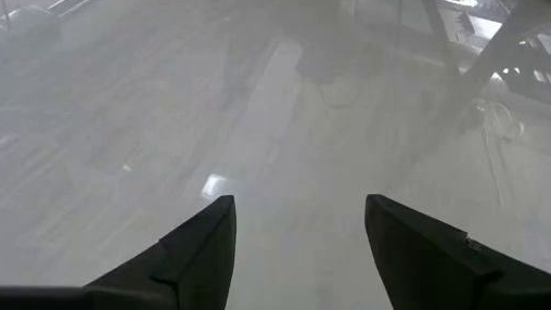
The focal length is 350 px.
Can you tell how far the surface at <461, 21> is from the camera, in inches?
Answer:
15.4 inches
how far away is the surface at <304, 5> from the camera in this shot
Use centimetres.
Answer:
32.0 centimetres
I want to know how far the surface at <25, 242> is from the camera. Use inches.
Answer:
5.2 inches
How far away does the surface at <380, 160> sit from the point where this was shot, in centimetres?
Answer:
21.3 centimetres
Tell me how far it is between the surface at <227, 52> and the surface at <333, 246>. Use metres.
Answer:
0.151 metres
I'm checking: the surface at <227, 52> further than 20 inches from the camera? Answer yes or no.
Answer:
no
